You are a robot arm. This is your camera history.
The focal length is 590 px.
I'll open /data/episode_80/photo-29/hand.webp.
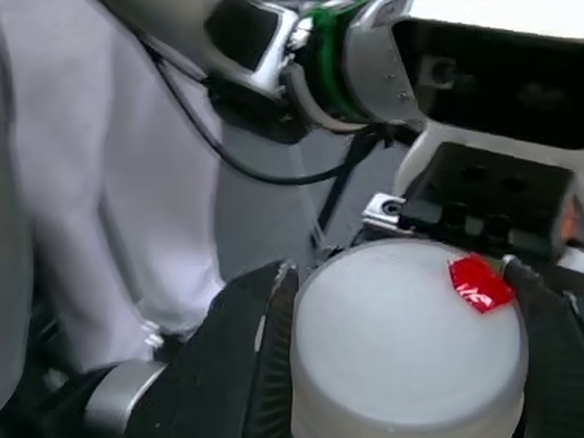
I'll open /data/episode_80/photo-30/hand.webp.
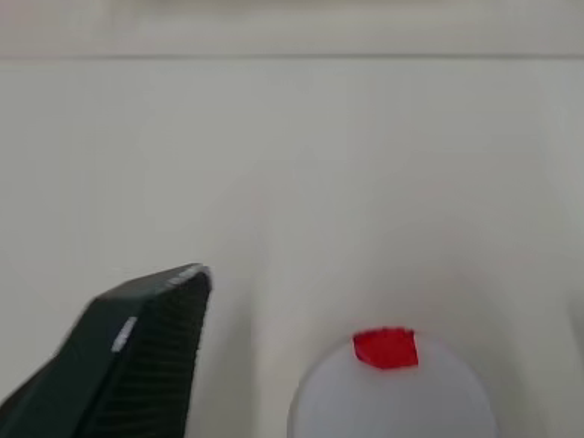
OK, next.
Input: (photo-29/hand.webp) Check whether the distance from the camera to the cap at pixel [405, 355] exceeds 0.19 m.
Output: No
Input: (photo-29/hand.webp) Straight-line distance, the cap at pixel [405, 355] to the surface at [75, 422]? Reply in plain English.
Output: Just about 0.40 m.
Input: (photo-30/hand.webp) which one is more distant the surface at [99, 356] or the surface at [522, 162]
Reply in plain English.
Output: The surface at [522, 162].
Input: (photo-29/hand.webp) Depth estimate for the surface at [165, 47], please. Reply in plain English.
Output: The depth is 0.33 m.
